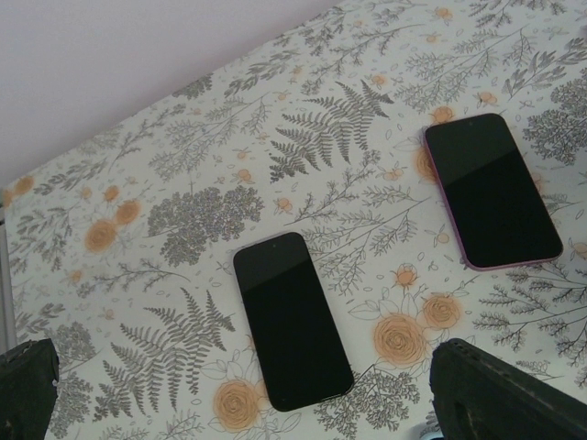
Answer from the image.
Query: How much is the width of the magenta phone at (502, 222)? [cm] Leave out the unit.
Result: 7.2
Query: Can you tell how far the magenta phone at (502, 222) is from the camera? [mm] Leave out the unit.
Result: 330
